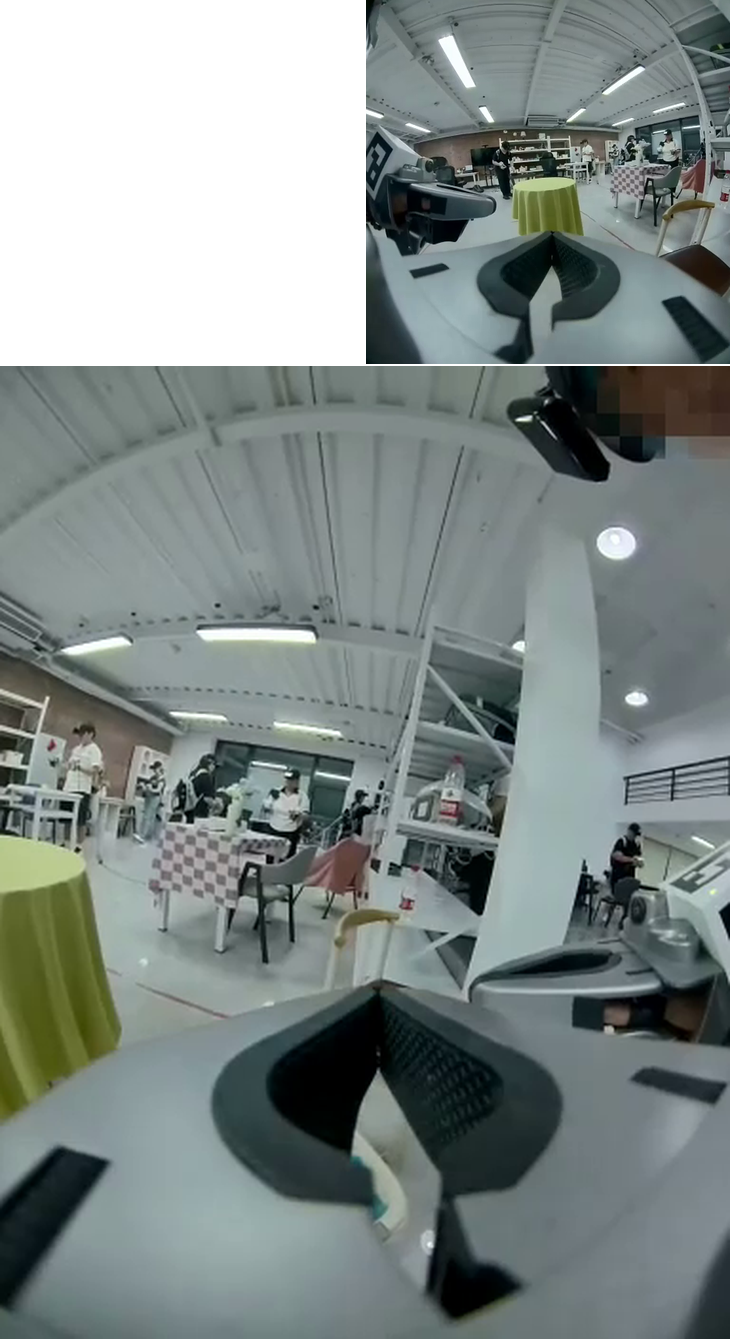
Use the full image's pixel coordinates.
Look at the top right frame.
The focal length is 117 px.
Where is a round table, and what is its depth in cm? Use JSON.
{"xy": [548, 203], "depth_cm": 88.3}
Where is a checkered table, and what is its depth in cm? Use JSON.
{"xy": [641, 177], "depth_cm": 137.0}
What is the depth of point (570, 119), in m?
4.250
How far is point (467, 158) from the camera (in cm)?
456.0
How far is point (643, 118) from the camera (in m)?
4.315
